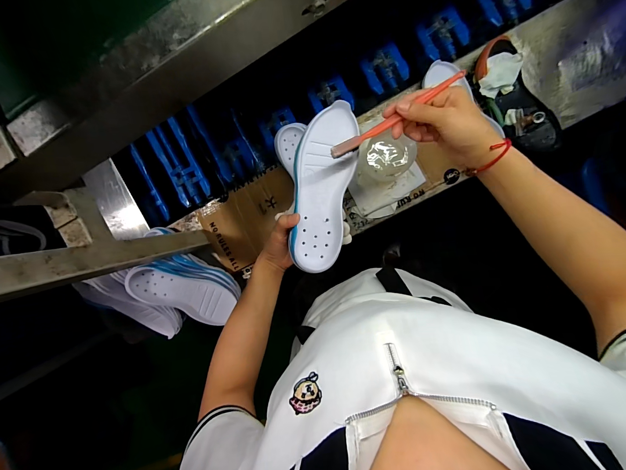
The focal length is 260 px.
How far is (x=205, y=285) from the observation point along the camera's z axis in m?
0.603

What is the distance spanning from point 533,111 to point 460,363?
589 millimetres

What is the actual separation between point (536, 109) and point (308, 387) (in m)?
0.679

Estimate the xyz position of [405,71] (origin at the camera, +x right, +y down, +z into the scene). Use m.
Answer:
(0.213, -0.378, 0.609)

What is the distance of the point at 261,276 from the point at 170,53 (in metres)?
0.294

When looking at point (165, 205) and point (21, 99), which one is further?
point (165, 205)

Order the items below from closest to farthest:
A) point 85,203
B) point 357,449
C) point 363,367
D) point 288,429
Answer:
point 357,449
point 288,429
point 363,367
point 85,203

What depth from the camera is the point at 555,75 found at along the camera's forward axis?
0.550 meters

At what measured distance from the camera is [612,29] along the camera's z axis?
1.755 feet

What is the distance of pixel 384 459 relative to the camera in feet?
0.567

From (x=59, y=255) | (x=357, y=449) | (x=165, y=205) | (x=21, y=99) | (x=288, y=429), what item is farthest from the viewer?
(x=165, y=205)

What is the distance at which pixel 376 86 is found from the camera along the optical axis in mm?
623

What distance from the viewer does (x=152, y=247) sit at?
18.07 inches

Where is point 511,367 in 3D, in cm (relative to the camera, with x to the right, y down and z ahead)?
(15.0, 10.0, 19.8)

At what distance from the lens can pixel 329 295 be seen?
1.617 ft

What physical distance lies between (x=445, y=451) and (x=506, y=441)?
37 millimetres

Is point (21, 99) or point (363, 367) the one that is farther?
point (21, 99)

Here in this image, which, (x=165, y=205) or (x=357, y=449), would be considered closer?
(x=357, y=449)

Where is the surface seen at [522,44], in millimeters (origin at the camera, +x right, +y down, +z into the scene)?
(437, -397, 547)

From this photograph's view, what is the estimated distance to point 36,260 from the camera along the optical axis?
0.297 meters

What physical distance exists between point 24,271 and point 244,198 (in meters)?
0.403

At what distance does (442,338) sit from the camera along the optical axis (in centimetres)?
22.9

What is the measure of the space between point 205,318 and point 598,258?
0.648 metres
